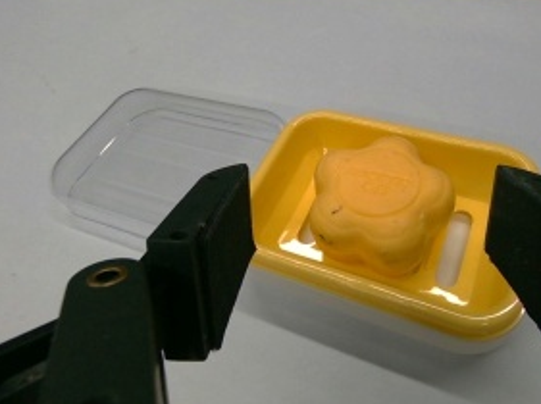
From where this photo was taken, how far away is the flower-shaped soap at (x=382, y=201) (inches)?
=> 7 in
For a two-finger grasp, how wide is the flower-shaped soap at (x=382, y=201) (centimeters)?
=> 6 cm
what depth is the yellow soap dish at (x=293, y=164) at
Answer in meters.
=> 0.22 m
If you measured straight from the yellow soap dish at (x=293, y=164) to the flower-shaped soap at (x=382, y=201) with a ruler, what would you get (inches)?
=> 3 in
